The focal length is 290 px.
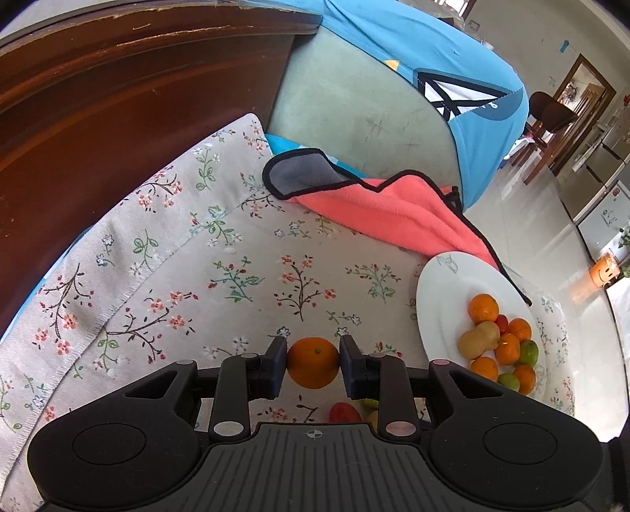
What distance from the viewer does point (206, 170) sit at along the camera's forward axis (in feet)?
0.79

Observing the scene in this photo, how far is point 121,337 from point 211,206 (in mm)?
136

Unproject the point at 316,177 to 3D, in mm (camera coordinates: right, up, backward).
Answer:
(0, 99, -295)

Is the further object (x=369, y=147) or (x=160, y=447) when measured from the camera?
(x=369, y=147)

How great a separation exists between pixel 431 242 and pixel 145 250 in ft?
0.92

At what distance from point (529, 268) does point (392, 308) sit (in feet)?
4.01

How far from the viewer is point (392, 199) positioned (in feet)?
0.95

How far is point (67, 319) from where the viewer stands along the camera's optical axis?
0.13 meters

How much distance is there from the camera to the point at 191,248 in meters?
0.22

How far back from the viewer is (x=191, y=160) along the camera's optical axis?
0.23 meters

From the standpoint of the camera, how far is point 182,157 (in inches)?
8.80

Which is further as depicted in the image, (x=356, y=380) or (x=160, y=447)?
(x=356, y=380)

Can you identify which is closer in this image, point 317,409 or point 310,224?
point 317,409

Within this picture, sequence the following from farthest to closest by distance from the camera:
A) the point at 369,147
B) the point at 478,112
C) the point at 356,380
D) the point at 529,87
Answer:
1. the point at 529,87
2. the point at 369,147
3. the point at 478,112
4. the point at 356,380

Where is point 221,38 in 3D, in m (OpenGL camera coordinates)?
(-0.077, 0.190, -0.173)

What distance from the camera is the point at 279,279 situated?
231mm

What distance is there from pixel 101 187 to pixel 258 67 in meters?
0.21

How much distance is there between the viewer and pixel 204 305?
197 millimetres

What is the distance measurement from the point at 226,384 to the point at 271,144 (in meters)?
0.32

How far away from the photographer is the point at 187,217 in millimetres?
228

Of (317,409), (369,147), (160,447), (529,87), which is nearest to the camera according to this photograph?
(160,447)

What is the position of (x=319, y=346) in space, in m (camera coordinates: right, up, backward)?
(0.002, -0.037, -0.144)

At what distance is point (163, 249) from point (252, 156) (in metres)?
0.15
